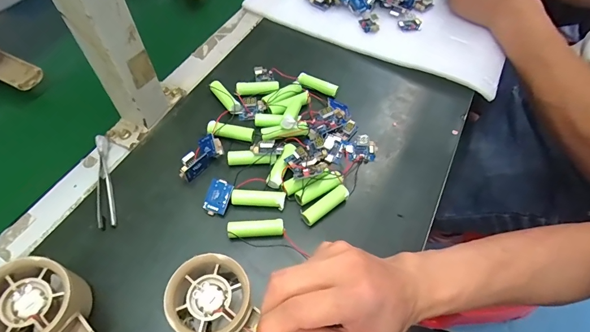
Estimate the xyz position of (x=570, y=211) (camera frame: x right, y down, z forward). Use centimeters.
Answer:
(42.3, 7.0, 53.4)

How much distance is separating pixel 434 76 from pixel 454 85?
2.7cm

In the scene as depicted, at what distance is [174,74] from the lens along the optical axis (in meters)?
0.43

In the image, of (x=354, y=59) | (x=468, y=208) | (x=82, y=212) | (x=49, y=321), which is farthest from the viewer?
(x=468, y=208)

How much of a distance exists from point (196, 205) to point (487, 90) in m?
0.37

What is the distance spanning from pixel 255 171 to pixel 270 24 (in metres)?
0.25

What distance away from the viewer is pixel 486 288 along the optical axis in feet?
0.91

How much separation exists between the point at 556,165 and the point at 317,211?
0.41 m

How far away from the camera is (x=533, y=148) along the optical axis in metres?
0.55

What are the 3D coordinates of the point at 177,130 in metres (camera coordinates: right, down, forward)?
(-0.128, -0.039, 0.379)

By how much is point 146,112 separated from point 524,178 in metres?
0.52

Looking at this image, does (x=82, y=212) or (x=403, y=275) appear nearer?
(x=403, y=275)

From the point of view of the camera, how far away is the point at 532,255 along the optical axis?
1.001 feet

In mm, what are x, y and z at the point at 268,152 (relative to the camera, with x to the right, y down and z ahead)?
(-26, -13, 348)

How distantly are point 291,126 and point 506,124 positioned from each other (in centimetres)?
43.3

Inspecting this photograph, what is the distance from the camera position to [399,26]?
1.606ft

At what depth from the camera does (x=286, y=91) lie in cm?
39.8

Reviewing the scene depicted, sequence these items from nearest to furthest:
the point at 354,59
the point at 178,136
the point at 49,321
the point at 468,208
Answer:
1. the point at 49,321
2. the point at 178,136
3. the point at 354,59
4. the point at 468,208

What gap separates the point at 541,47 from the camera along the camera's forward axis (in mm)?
436

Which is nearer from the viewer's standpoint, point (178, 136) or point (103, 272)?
point (103, 272)

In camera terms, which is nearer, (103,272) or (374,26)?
(103,272)

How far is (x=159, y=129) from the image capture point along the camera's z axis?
37.5 cm

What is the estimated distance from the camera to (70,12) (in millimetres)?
278
